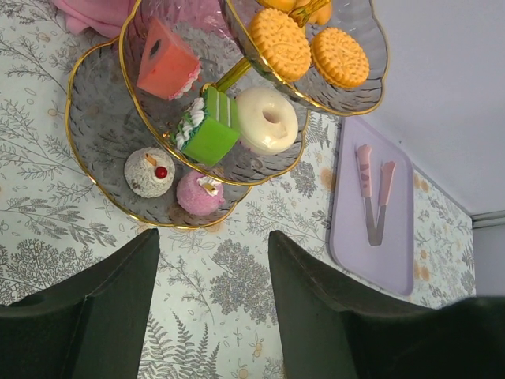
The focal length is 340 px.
Query: To widen the gap between the green cake and the orange biscuit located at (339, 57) by moving only the orange biscuit, should it be shoved left or right in the image?
Result: Right.
Query: Printed on a clear overhead transparency and flipped over, which side of the green cake would the orange biscuit show up on, left or right?
Result: Left.
Query: If the photo is cropped starting at the lower edge, would the pink cupcake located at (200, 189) be removed before the doughnut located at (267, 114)?
Result: Yes.
Query: If someone blew on the lilac tray located at (381, 264) from the side facing away from the middle of the photo, which way would it drift in the image, left or right?
Result: Left.
Query: Say the lilac tray located at (381, 264) is blown rightward. Does it drift toward the middle or the edge of the image?
Result: The edge.
